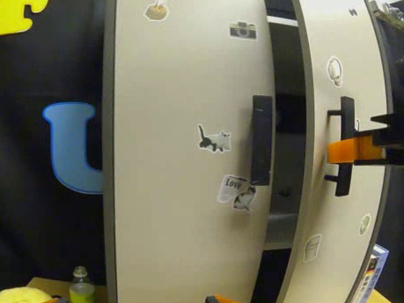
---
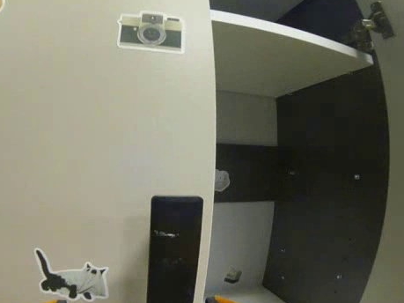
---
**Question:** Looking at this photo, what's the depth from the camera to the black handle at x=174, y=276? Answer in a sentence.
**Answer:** In camera coordinates, the black handle at x=174, y=276 has a depth of 14.8cm.

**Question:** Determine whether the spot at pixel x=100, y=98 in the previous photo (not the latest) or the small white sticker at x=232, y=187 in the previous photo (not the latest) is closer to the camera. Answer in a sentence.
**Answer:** When the spot at pixel x=100, y=98 in the previous photo (not the latest) and the small white sticker at x=232, y=187 in the previous photo (not the latest) are compared by distance to the camera, the closer is the small white sticker at x=232, y=187 in the previous photo (not the latest).

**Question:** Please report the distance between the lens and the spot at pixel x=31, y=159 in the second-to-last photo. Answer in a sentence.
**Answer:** The spot at pixel x=31, y=159 in the second-to-last photo appears at a camera distance of 71.2cm.

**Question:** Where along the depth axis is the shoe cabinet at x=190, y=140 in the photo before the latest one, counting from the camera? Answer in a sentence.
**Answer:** Measured from the camera, the shoe cabinet at x=190, y=140 in the photo before the latest one is 42.0cm away.

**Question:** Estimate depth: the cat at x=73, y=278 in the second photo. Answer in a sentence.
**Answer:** The distance between the camera and the cat at x=73, y=278 in the second photo comes out to 16.1cm.

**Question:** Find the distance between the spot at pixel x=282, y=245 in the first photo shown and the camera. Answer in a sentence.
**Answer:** The spot at pixel x=282, y=245 in the first photo shown is at a depth of 48.1cm.

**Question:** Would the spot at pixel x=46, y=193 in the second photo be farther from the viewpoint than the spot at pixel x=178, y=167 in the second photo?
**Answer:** no

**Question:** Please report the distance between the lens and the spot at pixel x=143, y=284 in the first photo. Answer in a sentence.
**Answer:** The image puts the spot at pixel x=143, y=284 in the first photo at a depth of 43.3cm.

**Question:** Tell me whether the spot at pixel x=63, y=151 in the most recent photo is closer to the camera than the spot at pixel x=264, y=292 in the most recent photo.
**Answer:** yes

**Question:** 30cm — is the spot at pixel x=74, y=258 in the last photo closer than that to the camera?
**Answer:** yes

